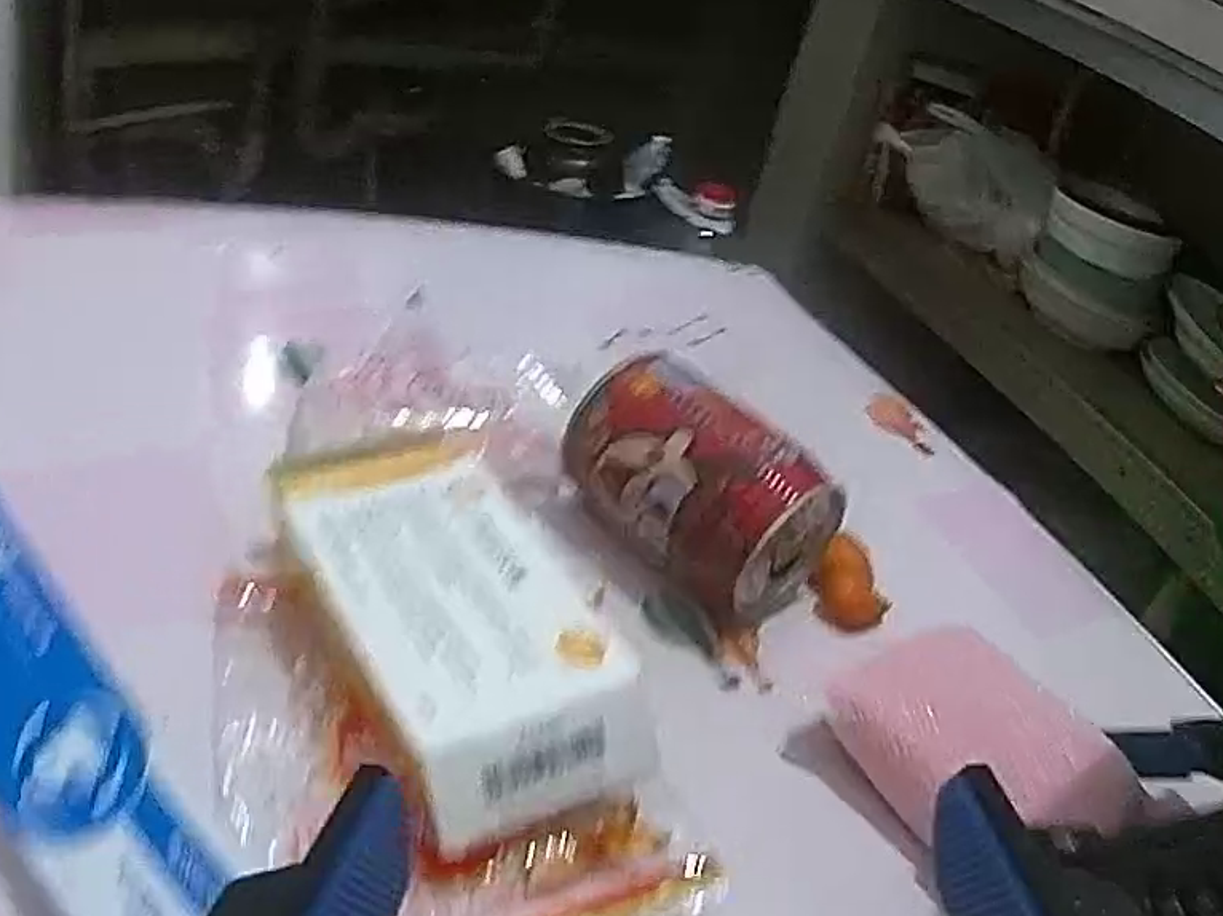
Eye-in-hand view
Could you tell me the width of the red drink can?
2.5 inches
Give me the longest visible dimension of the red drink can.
4.1 inches
